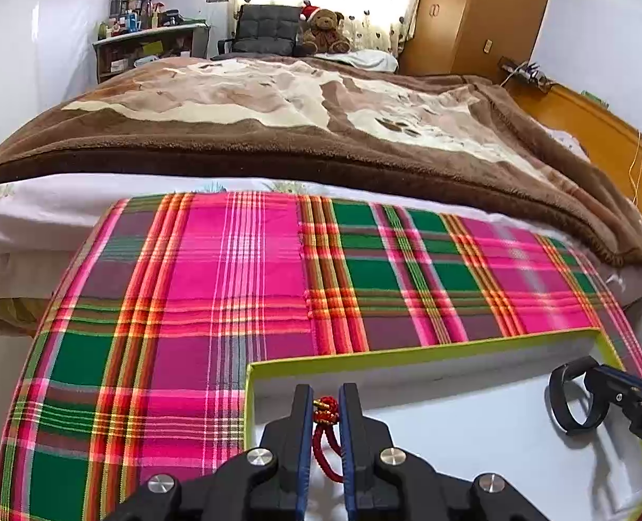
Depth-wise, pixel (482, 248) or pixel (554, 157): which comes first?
pixel (482, 248)
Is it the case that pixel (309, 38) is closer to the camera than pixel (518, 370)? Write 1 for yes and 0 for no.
0
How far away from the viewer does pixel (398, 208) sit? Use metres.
0.312
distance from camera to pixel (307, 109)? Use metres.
0.729
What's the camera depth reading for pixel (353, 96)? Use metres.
0.972
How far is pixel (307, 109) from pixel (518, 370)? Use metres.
0.725
